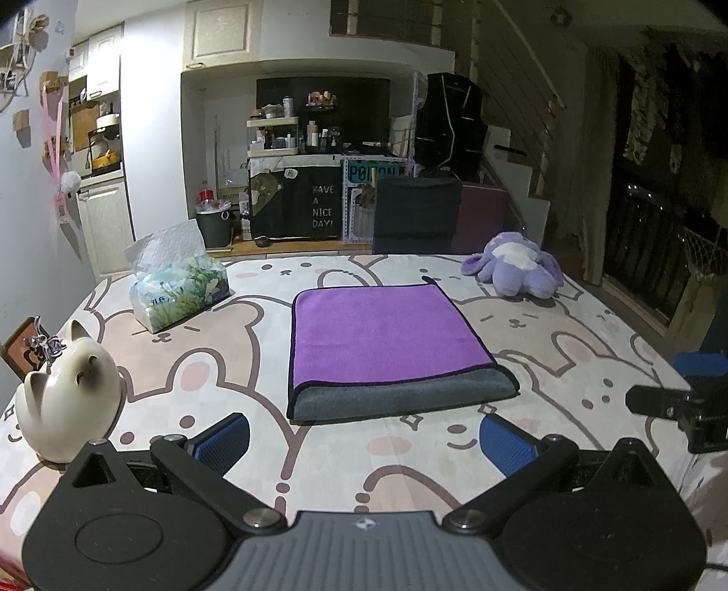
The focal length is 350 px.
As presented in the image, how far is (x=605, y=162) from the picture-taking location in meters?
2.347

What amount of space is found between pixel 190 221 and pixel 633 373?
2.755 feet

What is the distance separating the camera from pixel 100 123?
1615mm

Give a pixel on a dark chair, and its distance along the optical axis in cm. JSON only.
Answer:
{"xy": [417, 214], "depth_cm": 142.2}

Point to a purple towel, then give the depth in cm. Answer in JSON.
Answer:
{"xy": [384, 333], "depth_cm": 53.5}

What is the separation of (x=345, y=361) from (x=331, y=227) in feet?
6.367

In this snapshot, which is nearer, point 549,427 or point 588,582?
point 588,582

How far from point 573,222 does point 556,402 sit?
3.174 m

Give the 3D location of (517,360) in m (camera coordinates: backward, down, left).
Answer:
(-0.493, 0.096, -0.237)

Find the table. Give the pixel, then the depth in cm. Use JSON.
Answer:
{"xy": [575, 331], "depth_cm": 57.9}

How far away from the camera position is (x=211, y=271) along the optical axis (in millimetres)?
579

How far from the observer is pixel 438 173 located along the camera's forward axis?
2.131 m

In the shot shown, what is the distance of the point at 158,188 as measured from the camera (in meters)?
1.884

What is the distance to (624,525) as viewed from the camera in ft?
0.134

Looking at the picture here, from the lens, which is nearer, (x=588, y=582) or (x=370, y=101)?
(x=588, y=582)

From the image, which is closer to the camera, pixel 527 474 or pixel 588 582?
pixel 588 582

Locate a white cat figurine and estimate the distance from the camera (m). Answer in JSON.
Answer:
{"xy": [68, 387], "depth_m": 0.272}

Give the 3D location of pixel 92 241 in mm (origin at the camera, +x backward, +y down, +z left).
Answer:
(-1935, -453, 1937)

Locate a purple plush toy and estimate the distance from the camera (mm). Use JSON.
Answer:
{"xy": [515, 270], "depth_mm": 660}

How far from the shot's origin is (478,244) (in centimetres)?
219.7

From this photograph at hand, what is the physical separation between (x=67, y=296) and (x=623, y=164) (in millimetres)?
3733

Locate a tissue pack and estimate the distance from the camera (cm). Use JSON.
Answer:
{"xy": [178, 286], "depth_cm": 52.3}

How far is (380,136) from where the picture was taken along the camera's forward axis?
2.396m
